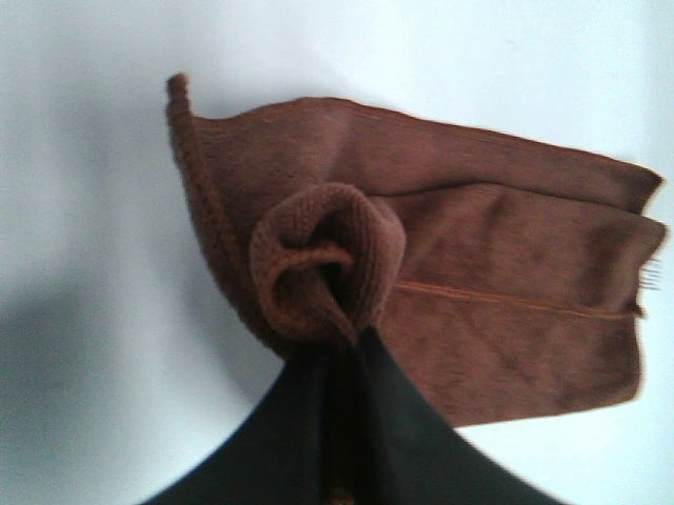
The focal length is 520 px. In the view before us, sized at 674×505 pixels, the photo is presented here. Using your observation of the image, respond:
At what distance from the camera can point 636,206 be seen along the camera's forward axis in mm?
307

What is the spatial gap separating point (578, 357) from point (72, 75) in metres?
0.280

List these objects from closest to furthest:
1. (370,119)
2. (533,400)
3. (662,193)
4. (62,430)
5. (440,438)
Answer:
(440,438) < (62,430) < (370,119) < (533,400) < (662,193)

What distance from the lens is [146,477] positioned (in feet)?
0.682

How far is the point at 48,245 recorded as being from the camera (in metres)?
0.189

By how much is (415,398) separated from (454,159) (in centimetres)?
18.7

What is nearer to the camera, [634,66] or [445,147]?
[445,147]

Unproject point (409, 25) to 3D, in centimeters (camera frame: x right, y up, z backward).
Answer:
(3.5, 9.5, -24.4)

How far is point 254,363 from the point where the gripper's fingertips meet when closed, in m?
0.111

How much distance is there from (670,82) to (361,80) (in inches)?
8.23

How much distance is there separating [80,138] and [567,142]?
24.1 centimetres

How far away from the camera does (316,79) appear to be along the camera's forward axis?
0.744 ft

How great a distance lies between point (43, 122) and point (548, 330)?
9.99 inches

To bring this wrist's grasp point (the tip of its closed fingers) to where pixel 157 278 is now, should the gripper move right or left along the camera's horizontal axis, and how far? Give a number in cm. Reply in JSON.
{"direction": "left", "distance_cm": 7.0}

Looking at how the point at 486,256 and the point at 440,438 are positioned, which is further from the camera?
the point at 486,256

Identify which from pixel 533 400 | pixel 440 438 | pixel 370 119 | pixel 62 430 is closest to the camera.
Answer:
pixel 440 438

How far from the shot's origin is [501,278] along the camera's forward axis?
26.6 cm

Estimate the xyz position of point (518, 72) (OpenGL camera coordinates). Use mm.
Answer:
(95, 82, -271)

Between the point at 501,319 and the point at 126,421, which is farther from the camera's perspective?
the point at 501,319

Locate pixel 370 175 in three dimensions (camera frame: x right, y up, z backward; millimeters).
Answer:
(16, 25, -237)

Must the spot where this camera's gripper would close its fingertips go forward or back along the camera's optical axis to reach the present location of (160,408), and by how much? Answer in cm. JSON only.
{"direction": "forward", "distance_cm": 8.8}

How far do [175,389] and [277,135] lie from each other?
0.111m

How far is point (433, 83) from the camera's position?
0.820 ft

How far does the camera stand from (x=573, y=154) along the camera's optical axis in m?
0.286

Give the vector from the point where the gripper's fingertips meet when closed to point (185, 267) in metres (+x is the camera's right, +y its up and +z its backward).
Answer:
(-0.060, 0.016, -0.088)

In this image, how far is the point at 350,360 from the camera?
10.2 centimetres

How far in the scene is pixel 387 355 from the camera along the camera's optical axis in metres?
0.102
